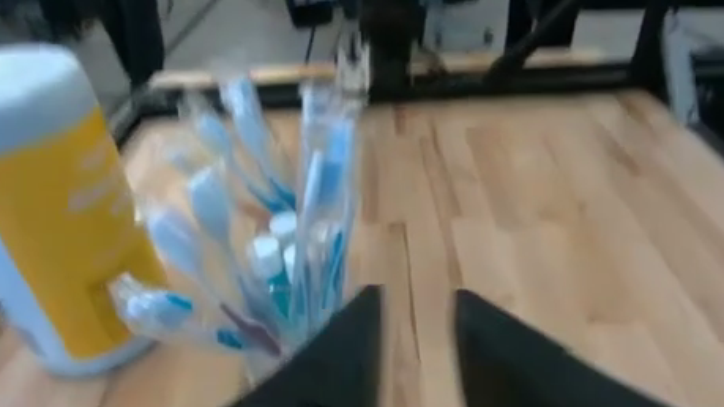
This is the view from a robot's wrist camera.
[request] Guess how far the spot at x=559, y=267 is from the lens. Answer in cm.
[reply] 42.4
[request] What distance separates the spot at x=92, y=399 from the spot at x=365, y=254? Answer in cm.
[reply] 23.4
[request] From the camera, how far is the spot at x=625, y=177? Answer in cm.
[reply] 52.5
[request] Could you check which is nearer to the camera, the spot at x=92, y=399 or the spot at x=556, y=268?
[reply] spot at x=92, y=399
[request] Find the depth of the spot at x=365, y=254. Answer in cm.
[reply] 45.5
[request] How far does the spot at x=677, y=289 lie from the point of view of this shot? Answer in cm.
[reply] 39.2
[request] Quick one: depth of the spot at x=704, y=242? Answer in cm.
[reply] 43.4
